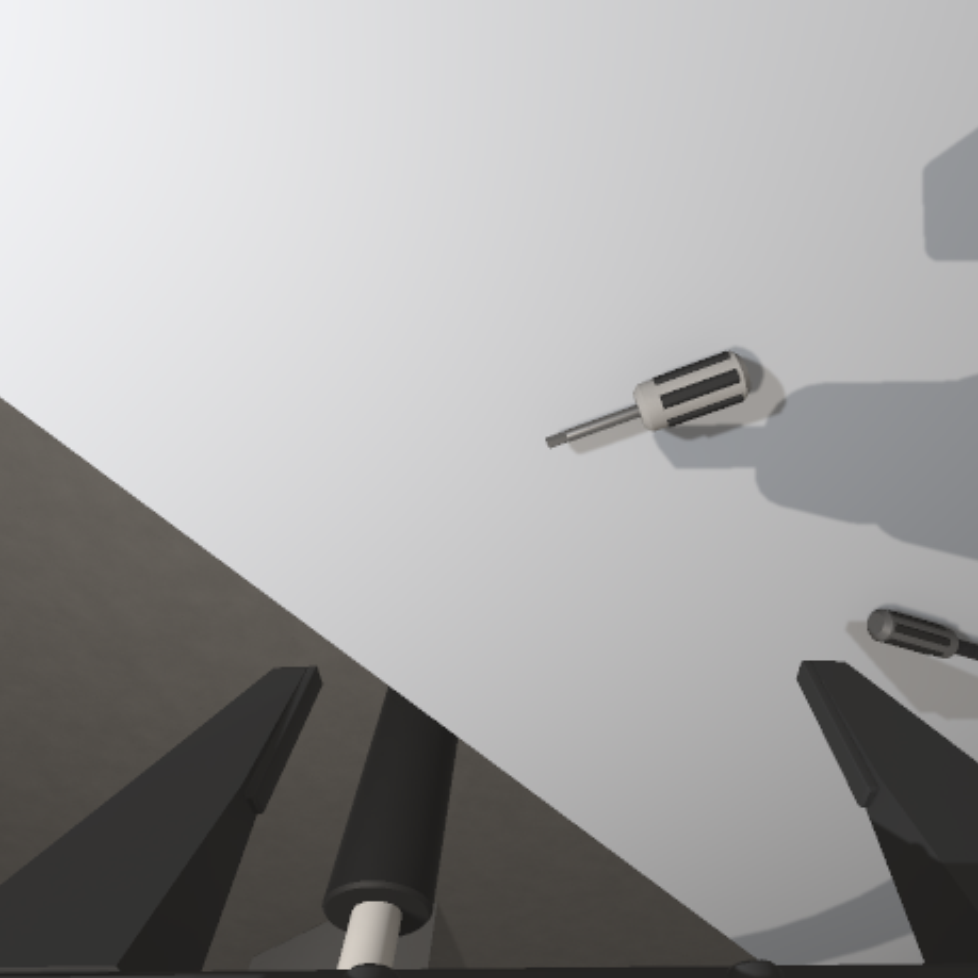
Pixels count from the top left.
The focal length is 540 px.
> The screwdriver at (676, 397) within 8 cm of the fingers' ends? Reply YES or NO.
NO
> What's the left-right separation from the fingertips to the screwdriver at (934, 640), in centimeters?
right by 22.1
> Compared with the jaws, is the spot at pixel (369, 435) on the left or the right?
left
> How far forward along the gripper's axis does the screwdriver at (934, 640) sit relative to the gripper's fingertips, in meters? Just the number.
0.157
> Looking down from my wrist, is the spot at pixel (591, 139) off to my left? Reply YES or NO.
NO
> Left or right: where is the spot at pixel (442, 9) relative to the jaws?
left
